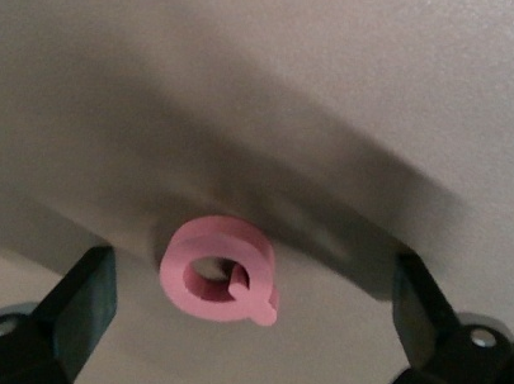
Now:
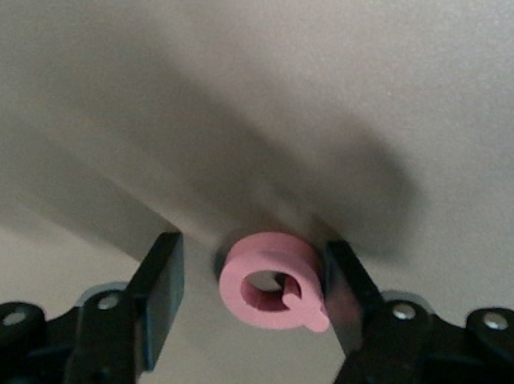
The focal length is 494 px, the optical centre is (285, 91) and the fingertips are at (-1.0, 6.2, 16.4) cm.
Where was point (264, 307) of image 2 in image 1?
[208, 297]
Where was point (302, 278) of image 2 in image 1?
[252, 266]
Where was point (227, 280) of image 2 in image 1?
[169, 267]
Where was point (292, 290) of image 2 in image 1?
[239, 280]
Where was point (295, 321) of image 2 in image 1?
[240, 313]
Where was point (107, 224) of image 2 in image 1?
[27, 242]
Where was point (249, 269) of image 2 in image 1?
[193, 255]
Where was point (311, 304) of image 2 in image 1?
[259, 295]
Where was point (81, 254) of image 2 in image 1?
out of view
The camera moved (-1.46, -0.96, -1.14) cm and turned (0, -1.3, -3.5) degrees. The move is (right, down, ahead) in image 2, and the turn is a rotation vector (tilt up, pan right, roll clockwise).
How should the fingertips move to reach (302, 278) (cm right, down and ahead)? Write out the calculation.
Match in image 1: (252, 266)
Lens distortion: small
Corrected for the turn = (252, 266) rotated by (0, 1.3, 3.5) degrees = (253, 264)
Disparity in x = 253 - 302 = -49 px
Pixels from centre = 253 - 285 = -32 px
Depth = (focal length * move right - pixels from centre * move ahead) / disparity = (494 * (-1.46) - (-32) * (-1.14)) / (-49) = (-721.24 - 36.48) / (-49) = -757.72 / (-49) = 15.5 cm
Right of the camera = (x - centre x) * depth / focal length = (302 - 285) * 15.5 / 494 = 0.5 cm
Down from the camera = (y - centre y) * depth / focal length = (278 - 91) * 15.5 / 494 = 5.9 cm
Offset = (right, down, depth) - fingertips = (0.5, 5.9, 15.5) - (-1.0, 6.2, 16.4) = (1.5, -0.3, -0.9) cm
Between the fingers? yes
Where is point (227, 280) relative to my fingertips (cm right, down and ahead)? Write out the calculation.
Match in image 1: (169, 267)
Lens distortion: small
Corrected for the turn = (169, 267) rotated by (0, 1.3, 3.5) degrees = (170, 259)
Disparity in x = 170 - 227 = -57 px
Pixels from centre = 170 - 285 = -115 px
Depth = (focal length * move right - pixels from centre * move ahead) / disparity = (494 * (-1.46) - (-115) * (-1.14)) / (-57) = (-721.24 - 131.1) / (-57) = -852.34 / (-57) = 15.0 cm
Right of the camera = (x - centre x) * depth / focal length = (227 - 285) * 15.0 / 494 = -1.8 cm
Down from the camera = (y - centre y) * depth / focal length = (280 - 91) * 15.0 / 494 = 5.7 cm
Offset = (right, down, depth) - fingertips = (-1.8, 5.7, 15.0) - (-1.0, 6.2, 16.4) = (-0.8, -0.5, -1.4) cm
Between the fingers? yes
